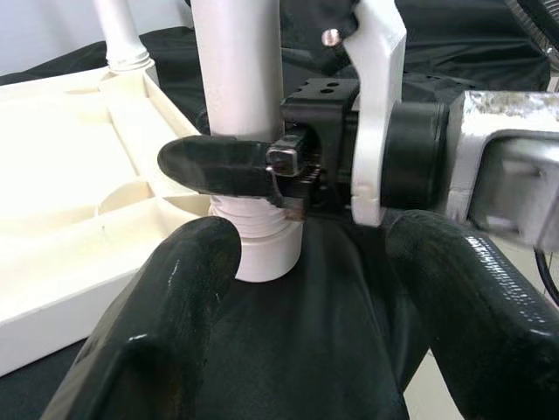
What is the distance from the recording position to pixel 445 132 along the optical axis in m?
0.13

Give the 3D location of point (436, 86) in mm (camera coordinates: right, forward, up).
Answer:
(205, 469, 163)

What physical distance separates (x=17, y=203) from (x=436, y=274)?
26.9 cm

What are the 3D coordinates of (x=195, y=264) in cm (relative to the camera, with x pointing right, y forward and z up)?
(-1.7, 7.2, -1.1)

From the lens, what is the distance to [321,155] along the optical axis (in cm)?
15.2

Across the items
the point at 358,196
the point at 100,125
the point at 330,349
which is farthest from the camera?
the point at 100,125

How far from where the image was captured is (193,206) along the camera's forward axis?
0.21 metres

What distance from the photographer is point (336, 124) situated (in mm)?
143

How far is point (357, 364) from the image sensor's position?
0.18 m

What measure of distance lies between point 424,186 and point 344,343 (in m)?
0.10

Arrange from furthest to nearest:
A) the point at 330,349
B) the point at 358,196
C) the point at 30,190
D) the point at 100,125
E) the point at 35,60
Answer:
the point at 35,60
the point at 100,125
the point at 30,190
the point at 330,349
the point at 358,196

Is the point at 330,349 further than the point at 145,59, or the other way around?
the point at 145,59

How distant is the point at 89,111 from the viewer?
1.124 feet

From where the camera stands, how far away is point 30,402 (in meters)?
0.17

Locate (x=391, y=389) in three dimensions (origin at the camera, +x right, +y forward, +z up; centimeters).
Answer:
(5.3, 17.1, -8.6)

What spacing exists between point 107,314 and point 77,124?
0.34m

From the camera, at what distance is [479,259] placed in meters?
0.07

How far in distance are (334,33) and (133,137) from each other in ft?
0.72

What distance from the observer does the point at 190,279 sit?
6.7 cm

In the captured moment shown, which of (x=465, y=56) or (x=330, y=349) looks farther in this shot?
(x=465, y=56)

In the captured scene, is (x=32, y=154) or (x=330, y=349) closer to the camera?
(x=330, y=349)

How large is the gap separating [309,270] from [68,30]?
55.2cm

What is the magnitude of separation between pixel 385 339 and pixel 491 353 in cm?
14.1
